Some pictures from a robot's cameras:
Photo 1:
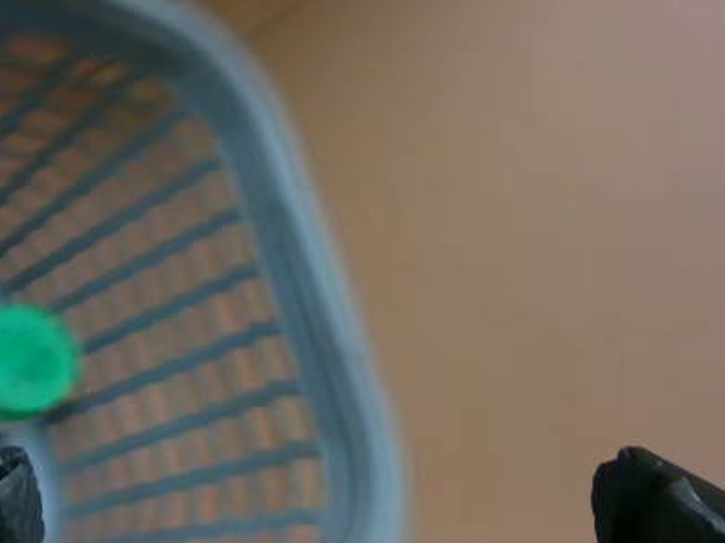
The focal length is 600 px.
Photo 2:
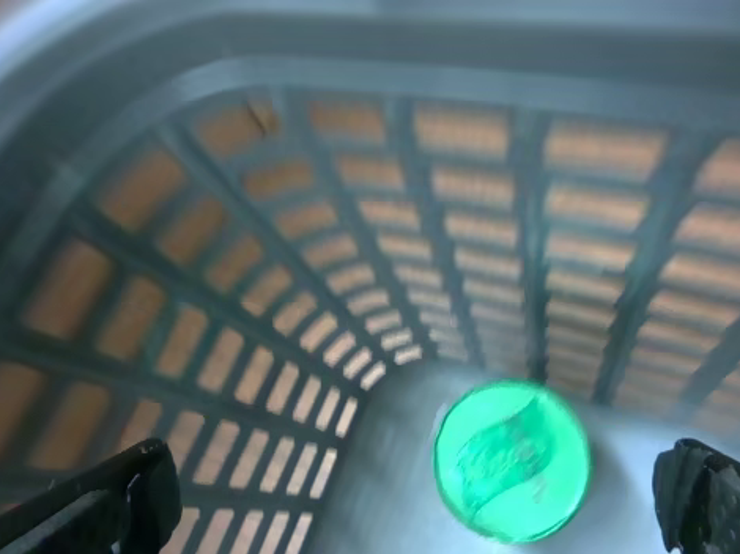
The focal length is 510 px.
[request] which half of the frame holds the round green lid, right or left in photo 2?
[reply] right
